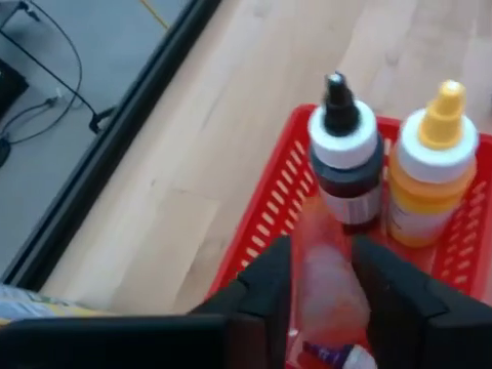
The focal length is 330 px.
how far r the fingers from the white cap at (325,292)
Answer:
My estimate: 2 centimetres.
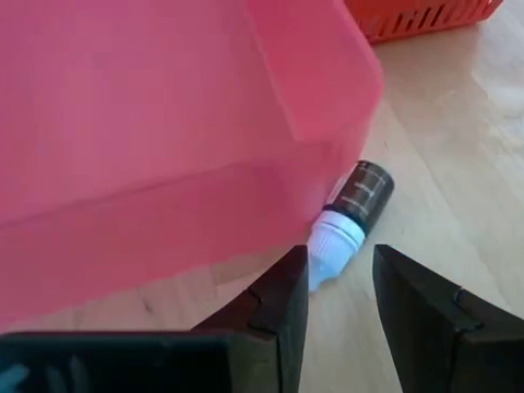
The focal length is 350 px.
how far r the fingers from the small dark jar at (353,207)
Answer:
My estimate: 2 centimetres.
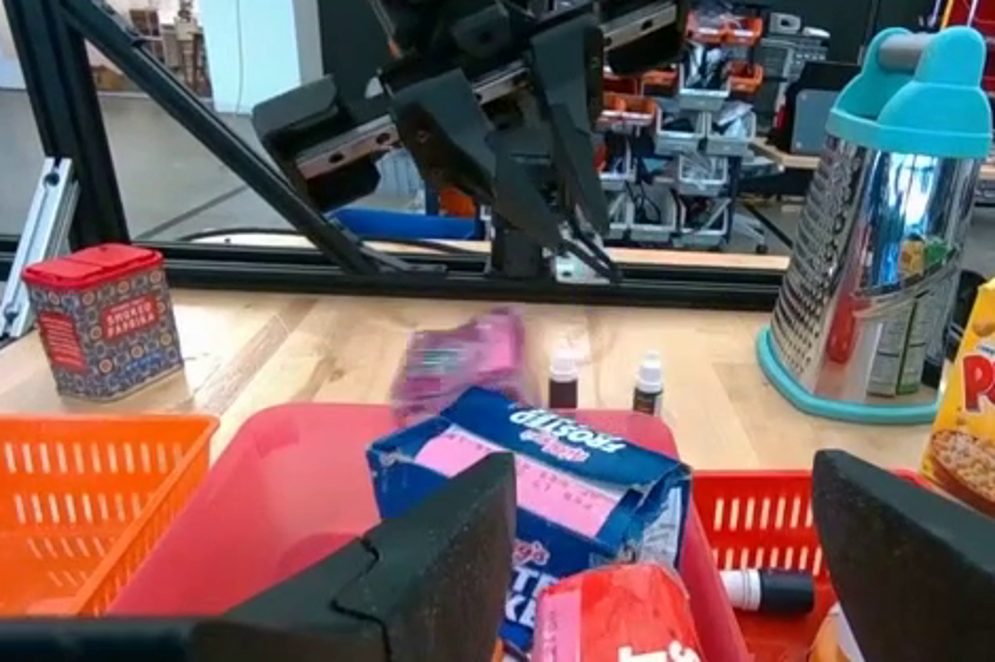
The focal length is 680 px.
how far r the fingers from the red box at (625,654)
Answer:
My estimate: 3 centimetres.
